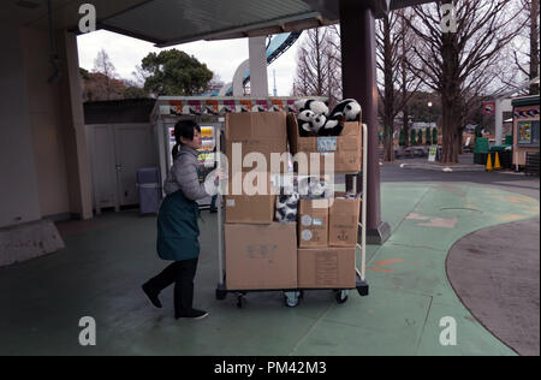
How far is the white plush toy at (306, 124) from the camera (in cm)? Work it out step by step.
Endpoints: (305, 109), (304, 136)
Actual span ≈ 25.0 cm
Span in pixels = sqrt((305 - 304)^2 + (136 - 109)^2) = 27 px
Focal length ≈ 390 px
Depth = focal length * actual span / span in pixels = 390 * 25.0 / 27 = 361.1 cm
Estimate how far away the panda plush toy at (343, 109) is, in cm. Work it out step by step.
Endpoints: (331, 111), (361, 111)
Actual span ≈ 28.4 cm
Span in pixels = 361 - 331 = 30 px
Depth = focal length * actual span / span in pixels = 390 * 28.4 / 30 = 369.2 cm
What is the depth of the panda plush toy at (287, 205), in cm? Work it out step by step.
Endpoints: (287, 194), (287, 222)
Actual span ≈ 24.8 cm
Span in pixels = 222 - 194 = 28 px
Depth = focal length * actual span / span in pixels = 390 * 24.8 / 28 = 345.4 cm
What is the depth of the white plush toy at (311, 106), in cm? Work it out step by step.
Endpoints: (294, 103), (329, 108)
Actual span ≈ 32.8 cm
Span in pixels = sqrt((329 - 294)^2 + (108 - 103)^2) = 35 px
Depth = focal length * actual span / span in pixels = 390 * 32.8 / 35 = 365.5 cm
